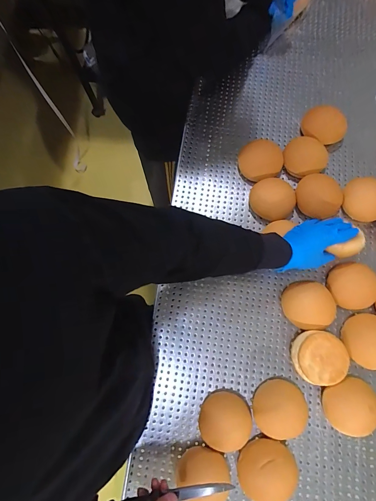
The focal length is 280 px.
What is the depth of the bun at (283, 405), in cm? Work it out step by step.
Edges: (280, 378), (280, 440)
Actual size ~ 11.6 cm
Apparent size = 440 - 378 = 62 px
Distance = focal length * actual size / apparent size = 280 * 11.6 / 62 = 52.4 cm
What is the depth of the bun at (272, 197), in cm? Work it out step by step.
Edges: (248, 200), (296, 200)
Actual size ~ 10.6 cm
Apparent size = 296 - 248 = 48 px
Distance = focal length * actual size / apparent size = 280 * 10.6 / 48 = 61.8 cm
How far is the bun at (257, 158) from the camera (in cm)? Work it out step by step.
Edges: (237, 160), (283, 160)
Actual size ~ 10.8 cm
Apparent size = 283 - 237 = 46 px
Distance = focal length * actual size / apparent size = 280 * 10.8 / 46 = 65.7 cm
